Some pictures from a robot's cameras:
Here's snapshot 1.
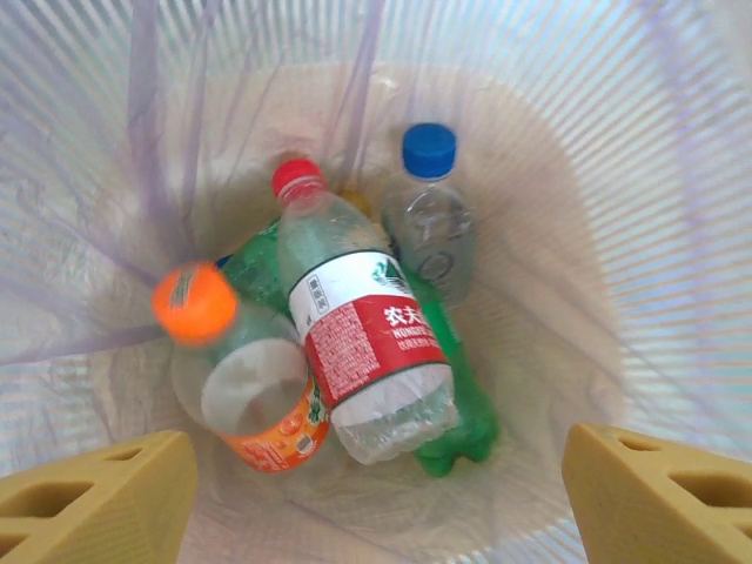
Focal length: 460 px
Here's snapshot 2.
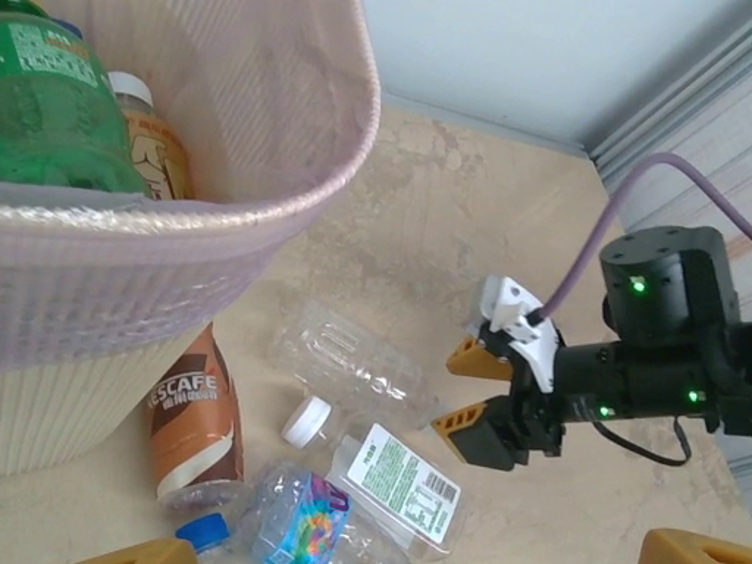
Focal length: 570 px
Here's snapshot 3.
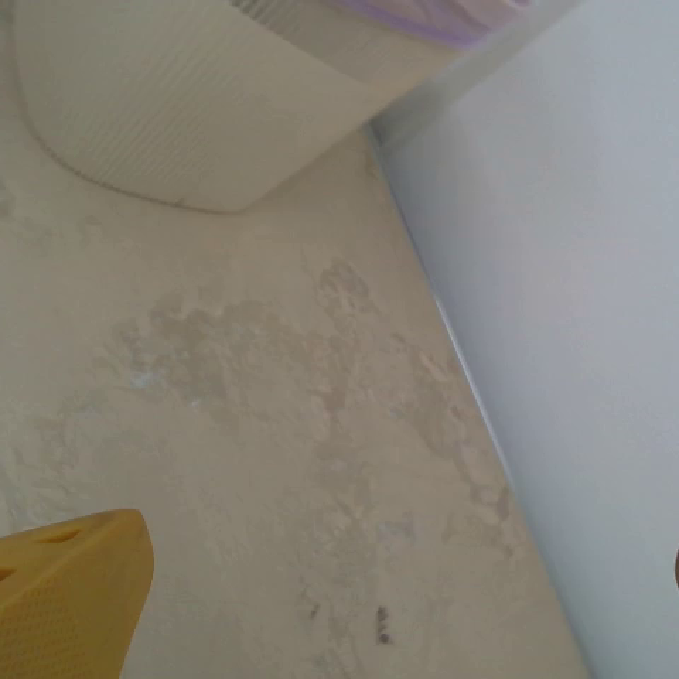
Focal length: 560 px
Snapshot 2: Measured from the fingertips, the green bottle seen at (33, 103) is 8.3 inches away.
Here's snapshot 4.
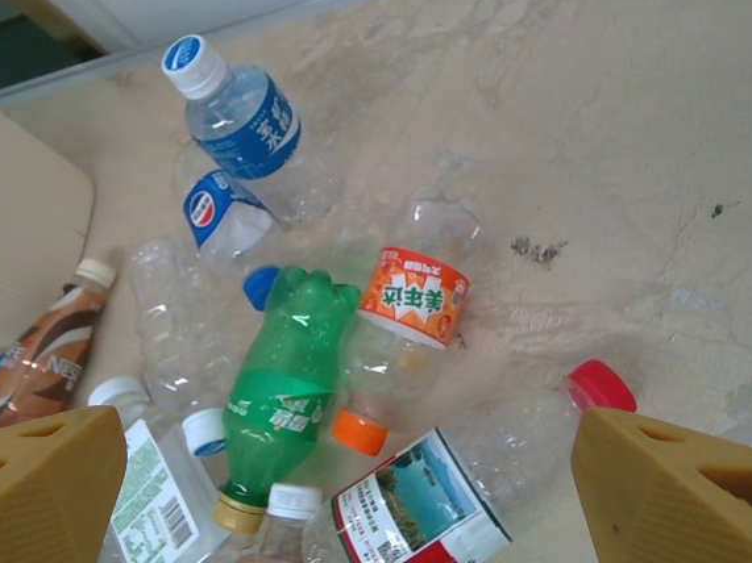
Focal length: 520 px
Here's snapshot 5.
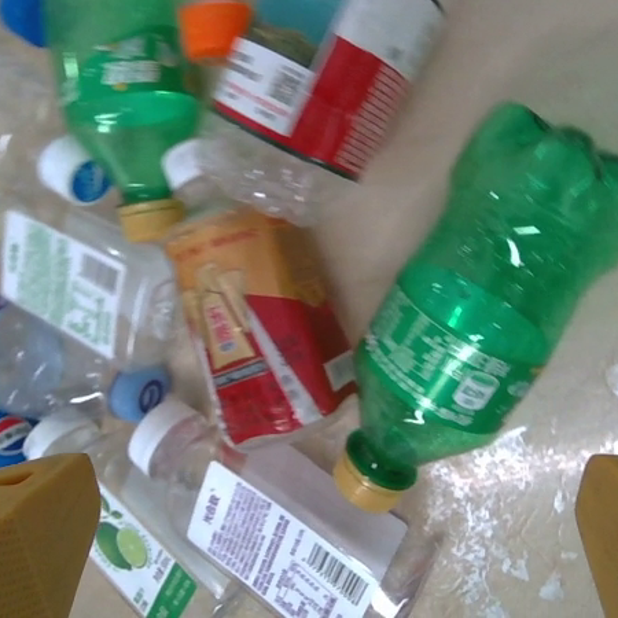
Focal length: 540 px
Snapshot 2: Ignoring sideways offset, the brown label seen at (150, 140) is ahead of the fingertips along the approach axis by 8.8 inches.
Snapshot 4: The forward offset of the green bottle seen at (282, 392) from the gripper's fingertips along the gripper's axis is 6.4 inches.
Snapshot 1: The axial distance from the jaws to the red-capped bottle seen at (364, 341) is 4.0 inches.
